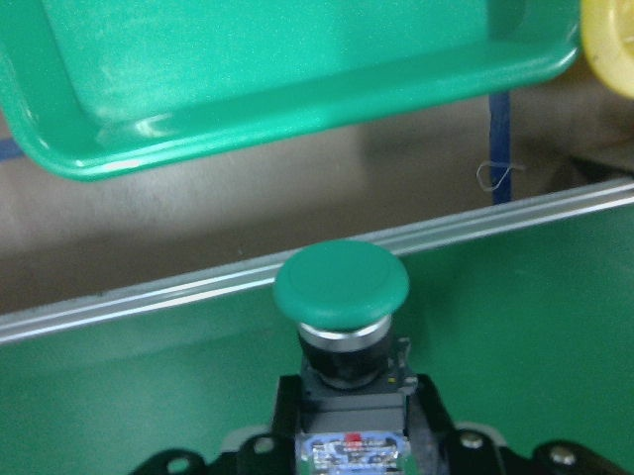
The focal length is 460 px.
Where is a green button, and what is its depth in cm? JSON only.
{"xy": [338, 284], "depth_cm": 13.5}
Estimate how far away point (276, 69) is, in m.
0.211
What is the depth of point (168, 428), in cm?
19.4
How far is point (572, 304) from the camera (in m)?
0.183
